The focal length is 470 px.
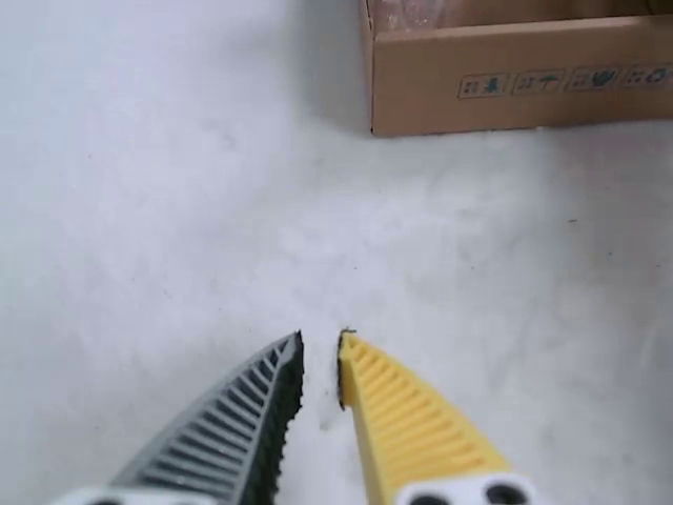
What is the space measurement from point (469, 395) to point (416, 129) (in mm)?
119

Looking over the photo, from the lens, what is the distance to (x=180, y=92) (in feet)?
0.806

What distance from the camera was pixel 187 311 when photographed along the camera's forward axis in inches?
7.43

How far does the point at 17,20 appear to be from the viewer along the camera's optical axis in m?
0.283

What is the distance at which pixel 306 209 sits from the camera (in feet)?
0.681

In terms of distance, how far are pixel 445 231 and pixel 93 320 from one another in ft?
0.482

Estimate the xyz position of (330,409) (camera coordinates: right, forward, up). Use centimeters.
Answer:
(-0.2, 16.9, -5.5)

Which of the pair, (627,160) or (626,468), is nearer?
(626,468)

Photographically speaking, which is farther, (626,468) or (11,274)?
(11,274)

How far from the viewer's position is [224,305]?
18.9 centimetres

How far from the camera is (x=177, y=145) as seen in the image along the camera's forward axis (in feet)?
0.752

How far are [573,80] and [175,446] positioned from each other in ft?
0.638

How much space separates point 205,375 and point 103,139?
0.134m

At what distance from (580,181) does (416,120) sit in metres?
0.076

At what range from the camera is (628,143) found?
0.700 ft

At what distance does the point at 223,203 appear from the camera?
212mm

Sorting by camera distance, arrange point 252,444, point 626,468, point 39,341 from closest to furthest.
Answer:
point 252,444 < point 626,468 < point 39,341

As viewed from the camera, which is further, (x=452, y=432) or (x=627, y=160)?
(x=627, y=160)

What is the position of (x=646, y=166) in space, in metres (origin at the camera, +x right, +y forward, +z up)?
(0.135, 0.208, 0.038)

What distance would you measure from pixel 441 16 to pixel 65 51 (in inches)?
8.21

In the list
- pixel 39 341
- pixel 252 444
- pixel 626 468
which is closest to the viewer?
pixel 252 444

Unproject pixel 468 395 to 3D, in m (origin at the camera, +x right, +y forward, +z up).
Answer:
(0.046, 0.168, -0.050)

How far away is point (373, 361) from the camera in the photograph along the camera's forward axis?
0.413 feet
